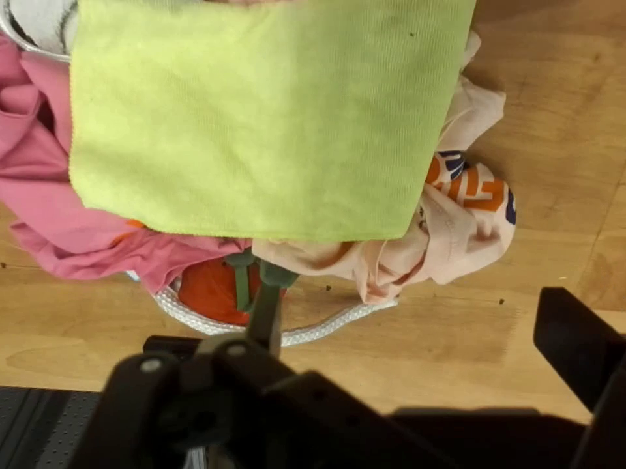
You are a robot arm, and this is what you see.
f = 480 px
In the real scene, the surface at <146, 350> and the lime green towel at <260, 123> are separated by 29 cm, point to point.
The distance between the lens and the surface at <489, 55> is 34 cm.
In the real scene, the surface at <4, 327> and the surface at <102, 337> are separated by 10 cm, point to point.
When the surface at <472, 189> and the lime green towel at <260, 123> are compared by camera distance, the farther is the surface at <472, 189>.
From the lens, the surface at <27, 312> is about 47 cm away.
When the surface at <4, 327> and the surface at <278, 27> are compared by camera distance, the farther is the surface at <4, 327>.
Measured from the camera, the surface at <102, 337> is 48 cm away.
